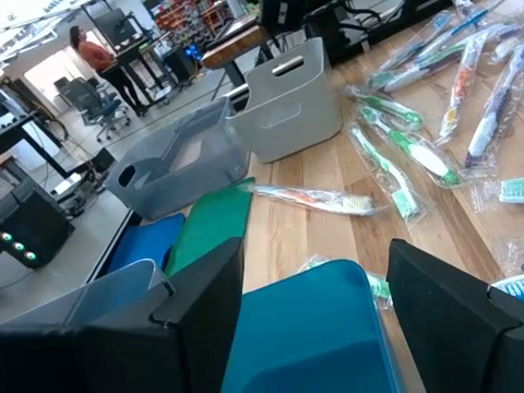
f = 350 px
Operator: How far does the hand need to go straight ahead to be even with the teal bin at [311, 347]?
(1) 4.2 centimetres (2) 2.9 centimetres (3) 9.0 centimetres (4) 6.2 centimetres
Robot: 3
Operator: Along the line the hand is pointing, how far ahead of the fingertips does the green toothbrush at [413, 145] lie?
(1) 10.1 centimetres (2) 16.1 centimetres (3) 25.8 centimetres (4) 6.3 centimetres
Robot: 3
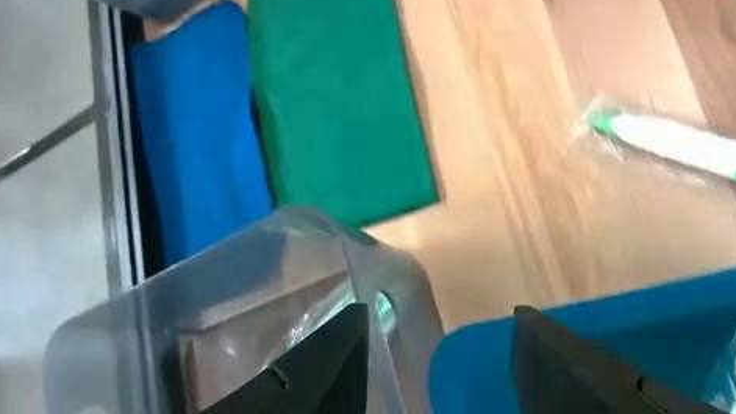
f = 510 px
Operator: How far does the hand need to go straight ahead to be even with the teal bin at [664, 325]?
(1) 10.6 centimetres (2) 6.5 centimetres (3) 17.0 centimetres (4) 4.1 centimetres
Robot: 4
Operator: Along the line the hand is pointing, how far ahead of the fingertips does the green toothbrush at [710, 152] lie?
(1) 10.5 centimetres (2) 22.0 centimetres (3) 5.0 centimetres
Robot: 1
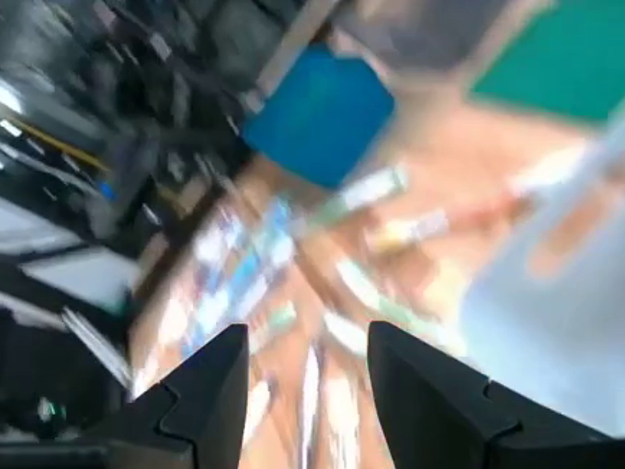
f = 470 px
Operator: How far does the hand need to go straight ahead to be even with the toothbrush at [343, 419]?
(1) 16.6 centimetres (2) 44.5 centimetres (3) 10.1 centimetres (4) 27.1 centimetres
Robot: 1
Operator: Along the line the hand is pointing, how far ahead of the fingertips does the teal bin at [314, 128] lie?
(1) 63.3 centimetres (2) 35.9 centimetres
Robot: 2
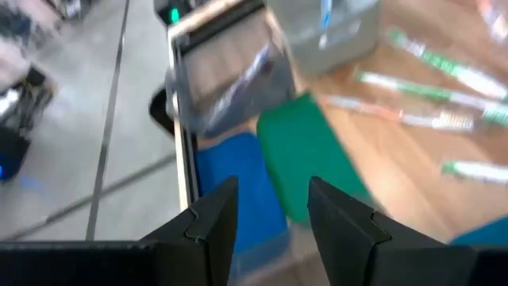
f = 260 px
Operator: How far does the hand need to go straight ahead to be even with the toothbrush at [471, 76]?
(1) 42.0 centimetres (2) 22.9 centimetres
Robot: 2
